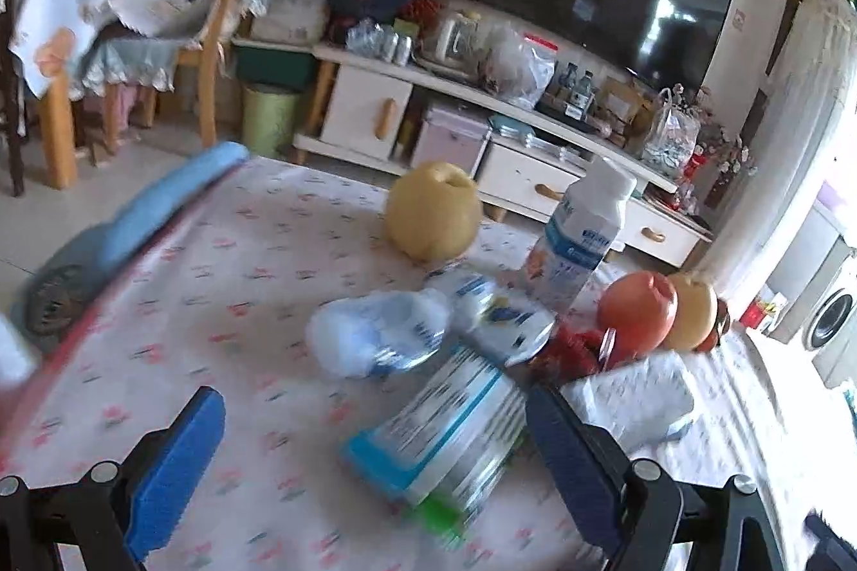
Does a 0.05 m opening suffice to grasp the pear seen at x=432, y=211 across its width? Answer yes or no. no
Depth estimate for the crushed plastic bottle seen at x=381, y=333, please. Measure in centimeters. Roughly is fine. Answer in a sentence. From where the picture was taken, the crushed plastic bottle seen at x=381, y=333 is about 22 cm away.
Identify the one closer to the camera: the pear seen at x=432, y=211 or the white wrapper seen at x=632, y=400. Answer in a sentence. Checking the pear seen at x=432, y=211 against the white wrapper seen at x=632, y=400, the one with less depth is the white wrapper.
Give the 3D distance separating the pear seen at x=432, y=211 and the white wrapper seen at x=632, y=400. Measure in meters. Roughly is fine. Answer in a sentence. The white wrapper seen at x=632, y=400 lies at a distance from the pear seen at x=432, y=211 of about 0.19 m.
